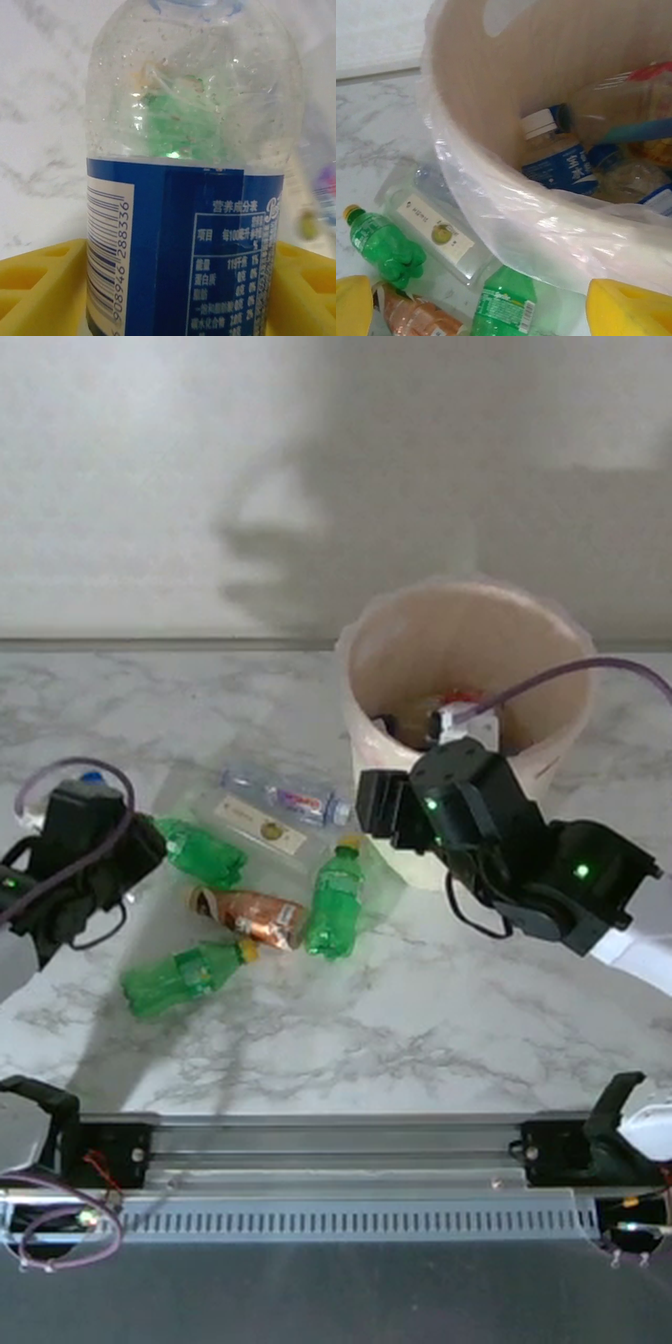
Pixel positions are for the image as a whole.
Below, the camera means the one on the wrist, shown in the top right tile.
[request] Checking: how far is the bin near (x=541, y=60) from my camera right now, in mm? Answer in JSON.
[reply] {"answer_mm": 294}
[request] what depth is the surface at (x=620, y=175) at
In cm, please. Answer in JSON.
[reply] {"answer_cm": 29.5}
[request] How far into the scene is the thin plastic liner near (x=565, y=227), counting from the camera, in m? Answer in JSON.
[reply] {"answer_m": 0.106}
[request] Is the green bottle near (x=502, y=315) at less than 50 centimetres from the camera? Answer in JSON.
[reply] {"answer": true}
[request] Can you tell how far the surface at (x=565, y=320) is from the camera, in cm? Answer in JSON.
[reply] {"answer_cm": 35.2}
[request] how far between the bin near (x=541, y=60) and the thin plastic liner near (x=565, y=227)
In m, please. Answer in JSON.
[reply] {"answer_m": 0.223}
